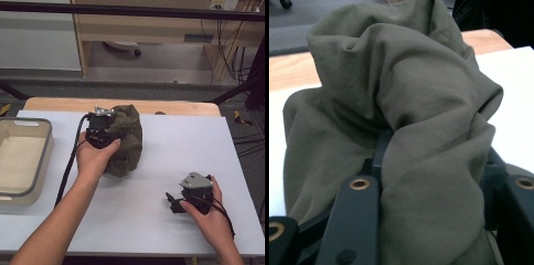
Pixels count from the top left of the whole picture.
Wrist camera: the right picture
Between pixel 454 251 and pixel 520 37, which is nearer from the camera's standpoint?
pixel 454 251

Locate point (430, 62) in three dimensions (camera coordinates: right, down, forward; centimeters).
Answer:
(1.2, -2.8, 9.5)

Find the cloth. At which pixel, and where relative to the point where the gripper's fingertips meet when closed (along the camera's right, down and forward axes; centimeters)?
(407, 104), offset (-0.9, -1.8, -2.5)

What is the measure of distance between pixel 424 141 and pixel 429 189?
1.7cm

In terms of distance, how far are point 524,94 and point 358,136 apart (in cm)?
34.2

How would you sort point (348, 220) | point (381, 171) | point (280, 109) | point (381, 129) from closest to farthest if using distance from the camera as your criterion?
point (348, 220), point (381, 171), point (381, 129), point (280, 109)

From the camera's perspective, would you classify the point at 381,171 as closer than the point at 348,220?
No

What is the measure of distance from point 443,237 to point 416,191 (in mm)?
14

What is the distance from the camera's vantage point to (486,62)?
41.4 cm

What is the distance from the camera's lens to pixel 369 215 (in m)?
0.062

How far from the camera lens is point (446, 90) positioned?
0.088m

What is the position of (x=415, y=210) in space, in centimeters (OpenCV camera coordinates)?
(0.4, 2.1, 6.6)

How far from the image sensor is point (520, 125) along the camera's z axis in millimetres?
335

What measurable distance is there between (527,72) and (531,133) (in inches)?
5.84

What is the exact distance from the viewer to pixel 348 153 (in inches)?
4.42

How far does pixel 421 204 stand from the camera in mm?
66

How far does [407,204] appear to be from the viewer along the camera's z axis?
2.63 inches

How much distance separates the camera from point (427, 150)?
0.078 m
